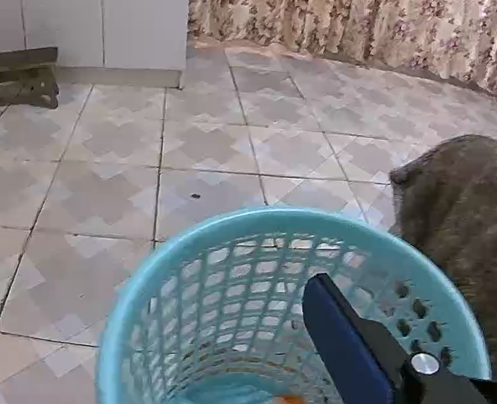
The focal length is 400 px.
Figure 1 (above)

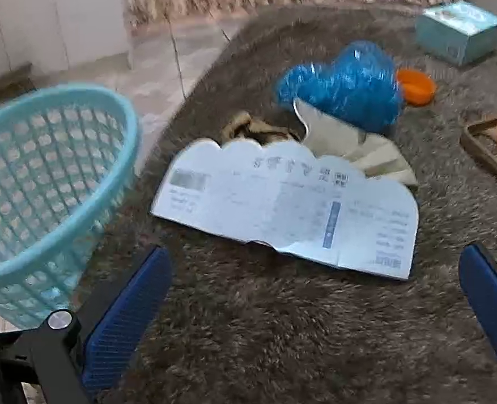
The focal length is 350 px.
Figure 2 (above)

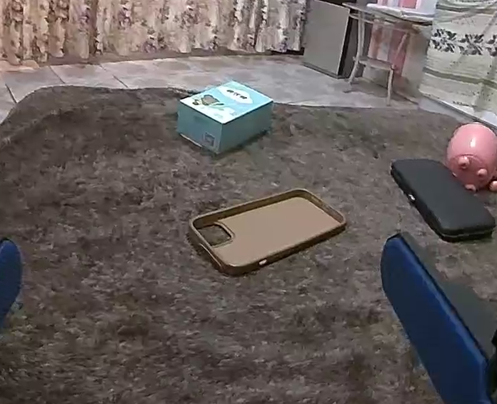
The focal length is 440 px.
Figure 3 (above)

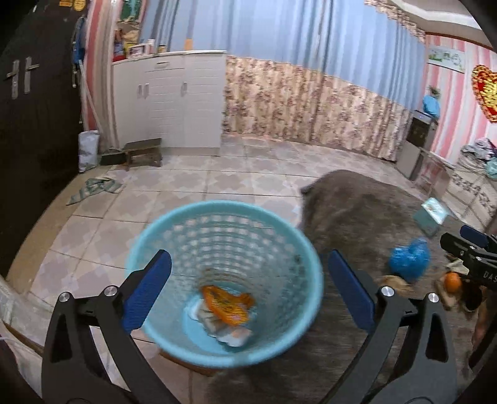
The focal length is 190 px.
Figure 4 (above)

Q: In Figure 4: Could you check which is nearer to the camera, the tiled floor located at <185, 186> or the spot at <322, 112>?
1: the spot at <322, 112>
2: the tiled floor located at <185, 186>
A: 2
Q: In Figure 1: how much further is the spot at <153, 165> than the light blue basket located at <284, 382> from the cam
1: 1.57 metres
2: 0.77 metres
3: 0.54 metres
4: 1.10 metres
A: 2
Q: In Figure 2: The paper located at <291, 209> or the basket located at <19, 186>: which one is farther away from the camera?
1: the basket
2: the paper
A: 1
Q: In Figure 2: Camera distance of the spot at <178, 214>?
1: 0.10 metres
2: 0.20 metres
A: 2
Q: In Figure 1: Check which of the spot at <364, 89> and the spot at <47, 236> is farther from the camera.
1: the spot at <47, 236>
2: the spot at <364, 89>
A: 2
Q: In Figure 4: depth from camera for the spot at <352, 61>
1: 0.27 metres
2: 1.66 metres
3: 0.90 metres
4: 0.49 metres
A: 2
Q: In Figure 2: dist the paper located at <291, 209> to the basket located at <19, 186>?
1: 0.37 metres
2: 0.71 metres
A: 1
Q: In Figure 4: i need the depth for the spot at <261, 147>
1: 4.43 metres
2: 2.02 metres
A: 2
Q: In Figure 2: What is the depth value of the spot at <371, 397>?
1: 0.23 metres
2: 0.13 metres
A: 2
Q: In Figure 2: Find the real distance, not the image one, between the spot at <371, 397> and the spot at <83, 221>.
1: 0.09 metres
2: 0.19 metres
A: 2
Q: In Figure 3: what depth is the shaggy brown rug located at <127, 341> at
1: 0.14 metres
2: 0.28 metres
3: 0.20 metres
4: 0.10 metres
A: 2
